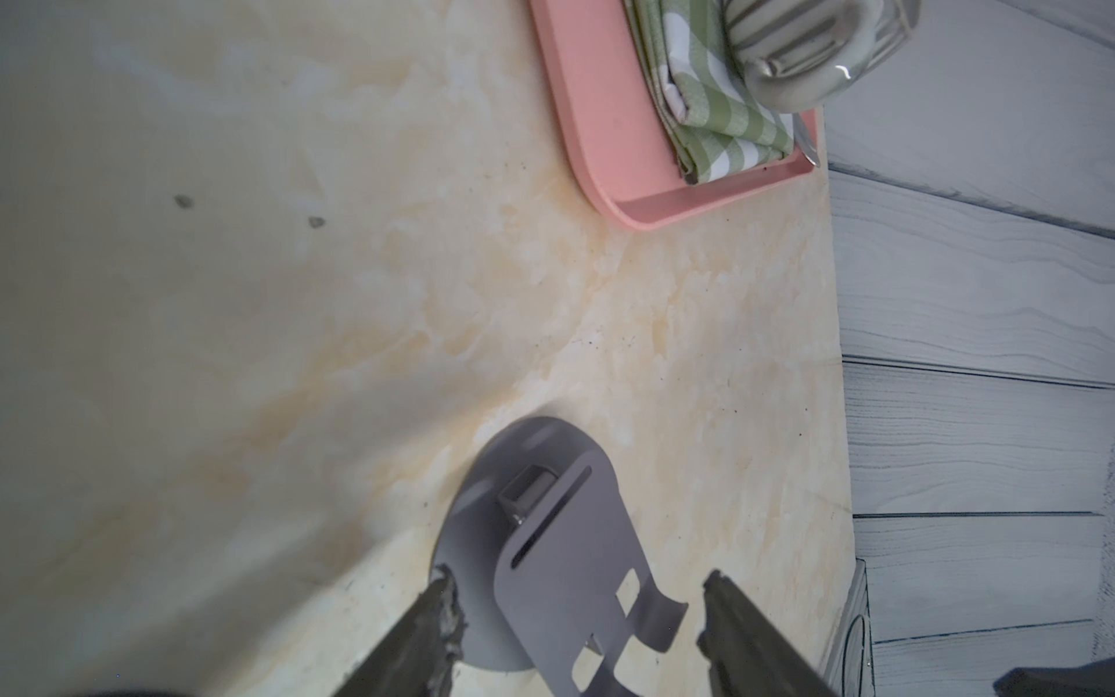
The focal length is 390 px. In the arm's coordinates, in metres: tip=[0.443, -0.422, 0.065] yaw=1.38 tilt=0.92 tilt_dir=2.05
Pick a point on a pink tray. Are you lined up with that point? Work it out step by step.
Pink tray: at (617, 146)
Where the gripper would land if lowered vertically: (506, 558)
Gap right in the picture ≈ 0.057 m
Gap up in the picture ≈ 0.139 m
Picture right, in the arm's axes = (cos(yaw), sin(yaw)) = (cos(1.38), sin(1.38)) = (0.190, 0.982)
Picture up, in the arm's axes = (-sin(yaw), cos(yaw)) = (-0.982, 0.190)
Move = gap right * picture right + gap up * picture up = 0.057 * (0.190, 0.982) + 0.139 * (-0.982, 0.190) = (-0.126, 0.082) m
New position = tip + move = (0.443, -0.422) + (-0.126, 0.082) = (0.317, -0.340) m
Length of the move = sqrt((-0.126)^2 + 0.082^2) = 0.150 m
Lined up (within 0.02 m)? 0.150 >= 0.02, so no
